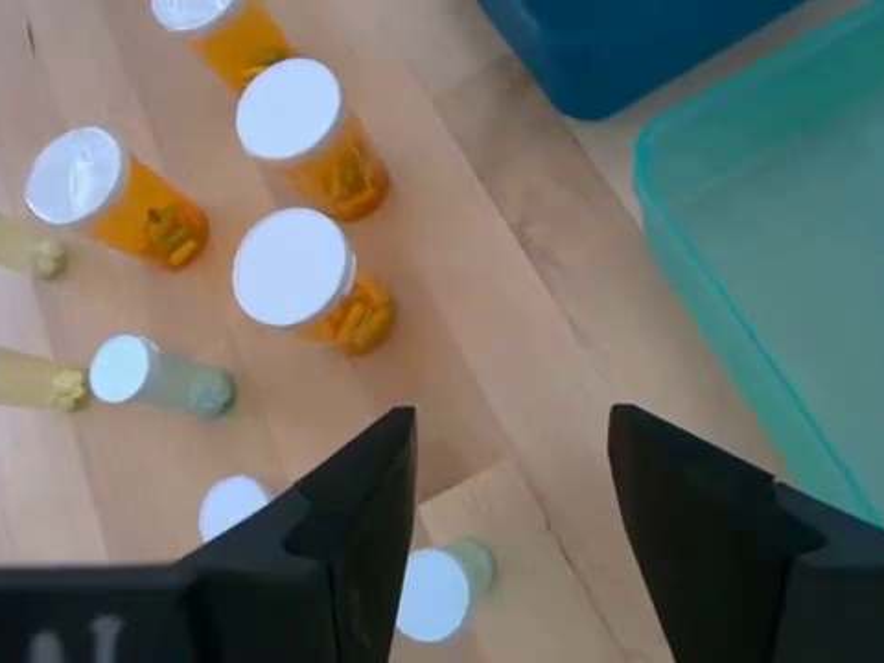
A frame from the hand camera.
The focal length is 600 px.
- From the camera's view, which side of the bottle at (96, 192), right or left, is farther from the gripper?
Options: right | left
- left
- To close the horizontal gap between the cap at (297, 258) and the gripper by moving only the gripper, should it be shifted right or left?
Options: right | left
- left
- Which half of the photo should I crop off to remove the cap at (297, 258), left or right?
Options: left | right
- left
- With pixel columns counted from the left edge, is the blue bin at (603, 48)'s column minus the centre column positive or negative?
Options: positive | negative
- positive
